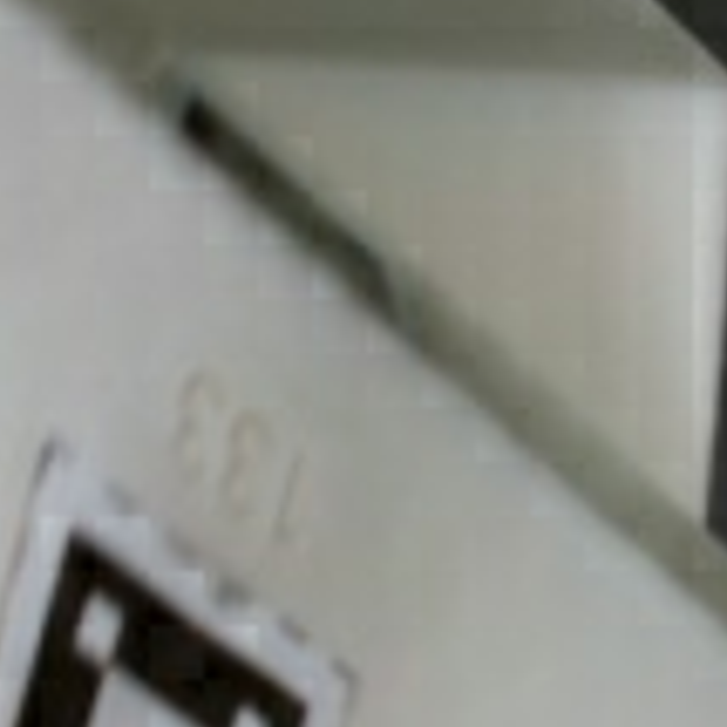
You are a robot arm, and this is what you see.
> Can you tell how far the spot at pixel (465,295) is from the camera? Measure in mm. Reply in plain English.
110 mm, roughly.
> How far back from the lens is the spot at pixel (23,445)? Measure in mm. Reply in plain English.
About 80 mm from the camera.
> hey which is further back, the spot at pixel (363,594) or the spot at pixel (682,411)
Reply in plain English.
I think the spot at pixel (682,411).
> Find out if the spot at pixel (247,519) is farther than 50 mm from the camera
Yes or no?
yes
> How far back from the lens is the spot at pixel (336,655)? Measure in mm. Reply in plain English.
Depth: 84 mm.
> Report the depth value at the spot at pixel (146,329). Measure in mm. Reply in plain English.
Approximately 79 mm.
